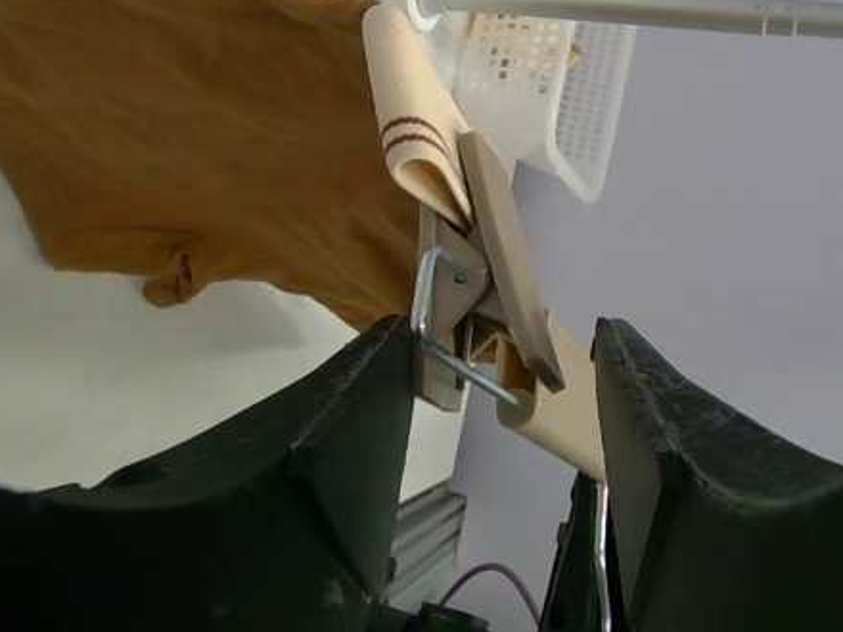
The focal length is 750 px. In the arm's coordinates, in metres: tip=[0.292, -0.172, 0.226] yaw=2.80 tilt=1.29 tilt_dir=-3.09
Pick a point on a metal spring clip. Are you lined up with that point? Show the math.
Metal spring clip: at (468, 313)
Spot straight below the gripper: (504, 327)
Offset right in the picture ≈ 0.002 m
Offset up in the picture ≈ 0.002 m
Picture right, in the arm's axes = (cos(yaw), sin(yaw)) = (cos(2.80), sin(2.80)) = (-0.942, 0.335)
Picture up, in the arm's axes = (-sin(yaw), cos(yaw)) = (-0.335, -0.942)
Move = offset right · picture right + offset up · picture up = 0.002 · (-0.942, 0.335) + 0.002 · (-0.335, -0.942) = (-0.003, -0.001) m
Goal = tip + move = (0.292, -0.172) + (-0.003, -0.001) = (0.289, -0.173) m
Distance to move = √((-0.003)² + (-0.001)²) = 0.003 m
Lined up (within 0.02 m)? 0.003 < 0.02, so yes
